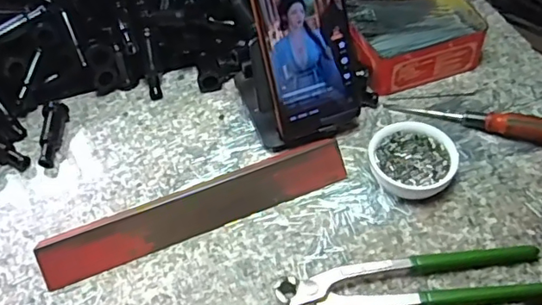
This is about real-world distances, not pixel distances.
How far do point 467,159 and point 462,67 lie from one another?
0.383 ft

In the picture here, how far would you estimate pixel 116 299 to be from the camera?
17.17 inches

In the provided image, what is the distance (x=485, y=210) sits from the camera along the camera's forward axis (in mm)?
470

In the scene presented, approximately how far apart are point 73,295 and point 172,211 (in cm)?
9.9

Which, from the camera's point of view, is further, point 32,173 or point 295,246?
point 32,173

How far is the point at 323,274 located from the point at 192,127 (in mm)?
204

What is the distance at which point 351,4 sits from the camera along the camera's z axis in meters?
0.590

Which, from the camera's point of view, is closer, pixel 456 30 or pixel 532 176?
pixel 532 176

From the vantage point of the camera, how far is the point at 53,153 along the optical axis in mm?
528

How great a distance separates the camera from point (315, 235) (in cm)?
46.2

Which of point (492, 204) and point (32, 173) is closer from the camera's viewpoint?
point (492, 204)

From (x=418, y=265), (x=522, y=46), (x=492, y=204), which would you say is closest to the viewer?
(x=418, y=265)

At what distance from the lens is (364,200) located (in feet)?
1.579

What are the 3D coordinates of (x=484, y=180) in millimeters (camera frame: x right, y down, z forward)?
(186, 24, 490)

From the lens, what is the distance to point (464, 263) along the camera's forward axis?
435 millimetres

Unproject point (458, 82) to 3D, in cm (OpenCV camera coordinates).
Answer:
(19.0, -7.1, 57.2)

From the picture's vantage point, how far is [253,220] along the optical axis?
1.563 ft

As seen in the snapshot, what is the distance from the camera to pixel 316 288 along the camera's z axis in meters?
0.417

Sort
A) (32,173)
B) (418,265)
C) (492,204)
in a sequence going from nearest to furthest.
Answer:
(418,265), (492,204), (32,173)

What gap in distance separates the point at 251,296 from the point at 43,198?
214 millimetres

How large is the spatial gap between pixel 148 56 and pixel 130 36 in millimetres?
30

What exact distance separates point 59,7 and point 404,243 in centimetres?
39.7

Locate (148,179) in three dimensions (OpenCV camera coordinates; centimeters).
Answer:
(-11.1, 2.5, 51.1)
